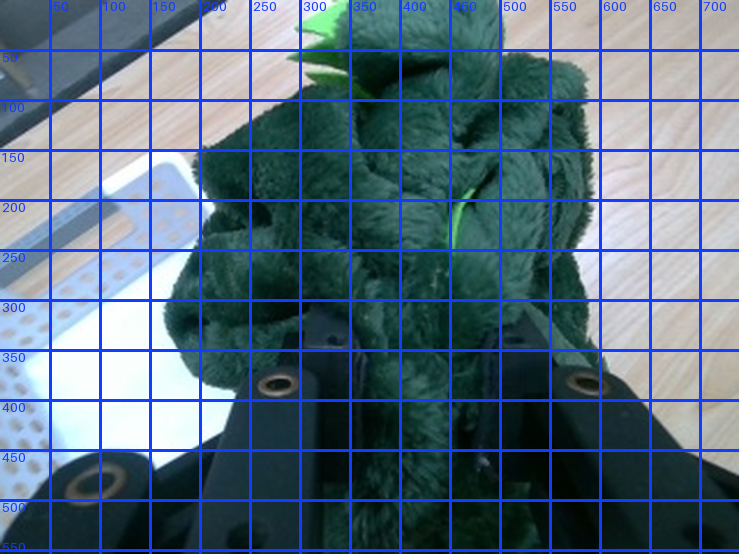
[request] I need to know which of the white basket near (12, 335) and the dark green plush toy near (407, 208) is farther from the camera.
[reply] The white basket, I'd say.
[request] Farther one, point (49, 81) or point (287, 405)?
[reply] Point (49, 81) sits farther back.
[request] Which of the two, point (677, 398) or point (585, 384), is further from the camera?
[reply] Point (677, 398).
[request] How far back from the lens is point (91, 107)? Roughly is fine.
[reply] 16 inches or so.
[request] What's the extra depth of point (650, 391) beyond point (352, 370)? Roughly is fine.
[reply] Something like 8 inches.
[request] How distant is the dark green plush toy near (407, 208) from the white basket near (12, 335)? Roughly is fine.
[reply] That's roughly 13 inches.
